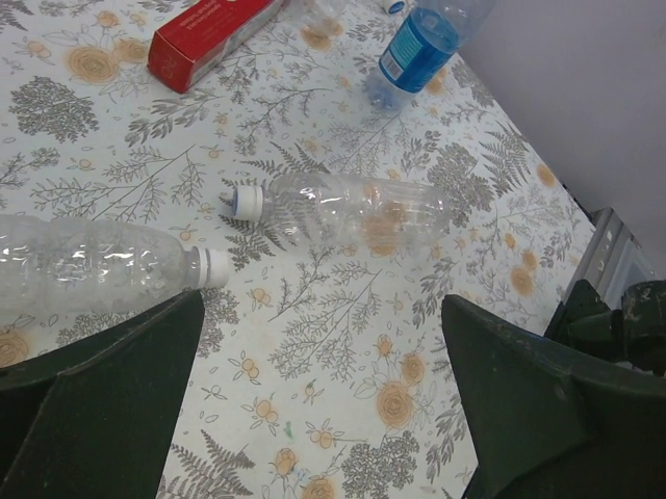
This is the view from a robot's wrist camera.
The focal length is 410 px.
Say the red box seen at column 193, row 42 is blown leftward. Does it drift toward the edge or the middle of the image?
The edge
If a wipe transition reveals the image starting from the left edge, is the gripper revealed before or after the bottle seen at column 438, row 26?
Before
If this photo were printed and then turned round through a half circle, which side would the red box seen at column 193, row 42 be on, right or left?
Right
To set a cup down right next to the bottle seen at column 438, row 26, which side of the image should it go on, right or left?
Right
